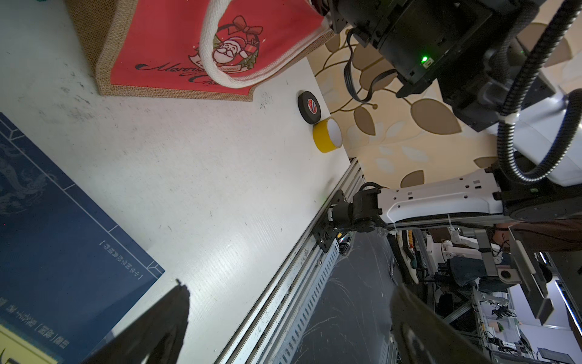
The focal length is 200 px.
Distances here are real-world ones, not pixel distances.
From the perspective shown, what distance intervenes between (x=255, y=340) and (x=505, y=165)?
410 millimetres

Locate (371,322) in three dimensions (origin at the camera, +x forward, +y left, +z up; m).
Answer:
(0.609, -0.245, -0.397)

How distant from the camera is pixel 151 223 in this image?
0.263 metres

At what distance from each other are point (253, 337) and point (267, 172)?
0.275m

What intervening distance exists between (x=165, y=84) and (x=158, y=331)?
31.4cm

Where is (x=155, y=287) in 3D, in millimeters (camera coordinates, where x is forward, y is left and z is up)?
(253, 168, -124)

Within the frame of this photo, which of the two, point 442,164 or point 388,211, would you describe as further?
point 442,164

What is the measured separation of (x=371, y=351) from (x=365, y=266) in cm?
21.0

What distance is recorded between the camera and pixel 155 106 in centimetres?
29.5

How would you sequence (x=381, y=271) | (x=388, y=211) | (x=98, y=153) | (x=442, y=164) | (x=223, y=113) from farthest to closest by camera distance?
(x=381, y=271)
(x=442, y=164)
(x=388, y=211)
(x=223, y=113)
(x=98, y=153)

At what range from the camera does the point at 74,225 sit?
18.0 centimetres

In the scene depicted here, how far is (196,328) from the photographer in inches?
10.87

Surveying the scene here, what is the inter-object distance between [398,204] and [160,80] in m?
0.457

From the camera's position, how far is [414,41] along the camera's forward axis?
0.177 metres

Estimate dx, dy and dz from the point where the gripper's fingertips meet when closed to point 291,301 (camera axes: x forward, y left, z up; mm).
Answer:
(307, -3, -172)

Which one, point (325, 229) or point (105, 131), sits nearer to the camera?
point (105, 131)

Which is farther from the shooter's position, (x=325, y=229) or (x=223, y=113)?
(x=325, y=229)

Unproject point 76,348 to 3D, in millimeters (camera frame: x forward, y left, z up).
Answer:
(164, 173, -127)

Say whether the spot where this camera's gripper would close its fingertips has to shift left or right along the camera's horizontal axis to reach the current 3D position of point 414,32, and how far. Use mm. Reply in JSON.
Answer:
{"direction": "right", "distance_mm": 108}

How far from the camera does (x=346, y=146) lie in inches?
31.33

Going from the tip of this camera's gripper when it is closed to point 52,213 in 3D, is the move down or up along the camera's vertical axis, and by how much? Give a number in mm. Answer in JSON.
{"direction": "up", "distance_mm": 25}

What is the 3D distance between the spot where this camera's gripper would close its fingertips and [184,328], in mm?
50

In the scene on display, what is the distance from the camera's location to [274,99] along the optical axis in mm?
496

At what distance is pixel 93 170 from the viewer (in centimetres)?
23.3

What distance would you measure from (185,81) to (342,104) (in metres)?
0.564

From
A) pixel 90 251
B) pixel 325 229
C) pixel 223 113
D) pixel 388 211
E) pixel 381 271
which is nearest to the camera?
pixel 90 251

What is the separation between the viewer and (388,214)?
0.425 m
